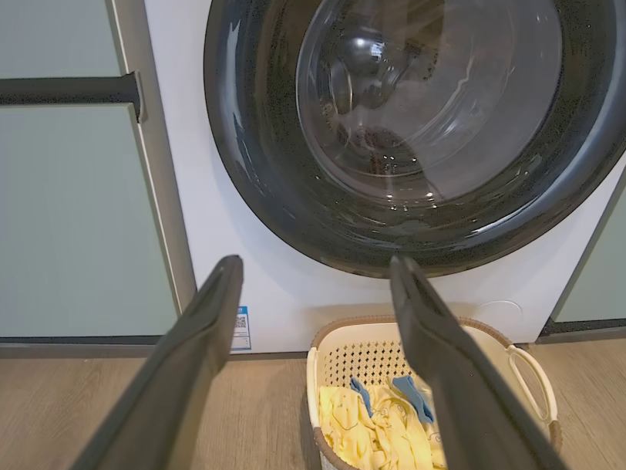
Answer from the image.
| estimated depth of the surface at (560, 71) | 399 millimetres. |
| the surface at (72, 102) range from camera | 423 millimetres. |
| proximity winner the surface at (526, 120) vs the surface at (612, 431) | The surface at (526, 120). |
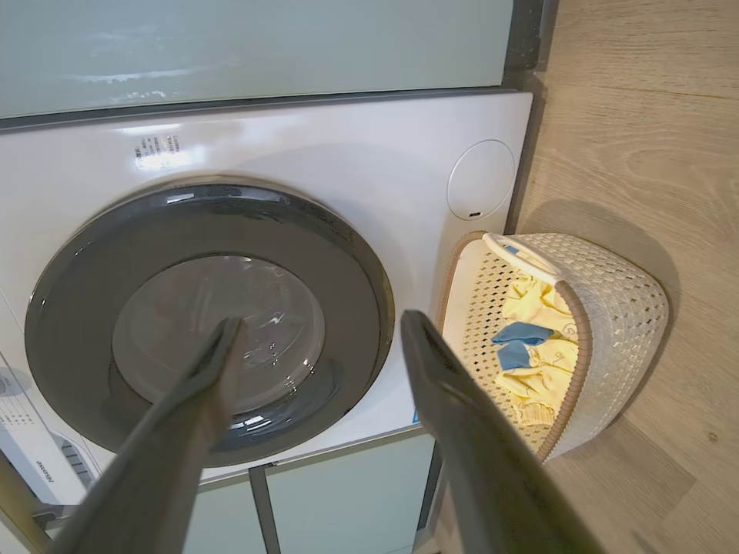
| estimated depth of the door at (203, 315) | 507 millimetres. |
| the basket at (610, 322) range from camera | 390 millimetres. |
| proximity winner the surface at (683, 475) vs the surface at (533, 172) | The surface at (683, 475). |
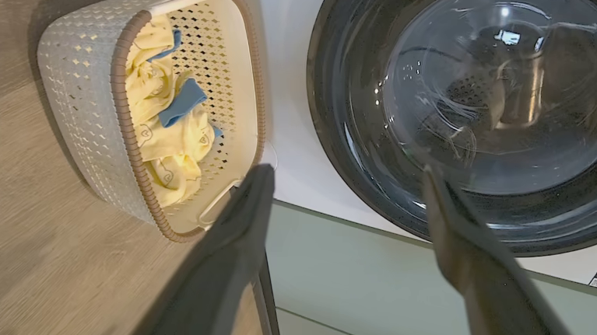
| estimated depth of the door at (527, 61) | 426 millimetres. |
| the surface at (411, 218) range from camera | 586 millimetres. |
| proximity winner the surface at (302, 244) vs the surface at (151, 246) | The surface at (151, 246). |
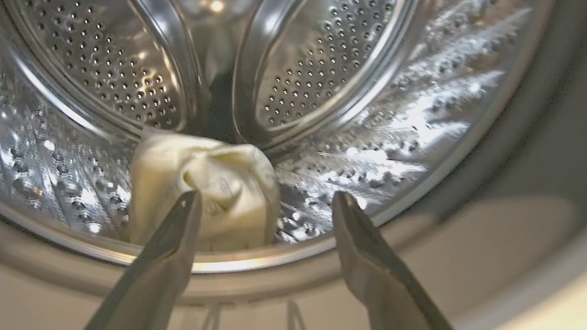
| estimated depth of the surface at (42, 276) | 181 millimetres. |
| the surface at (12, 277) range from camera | 168 millimetres. |
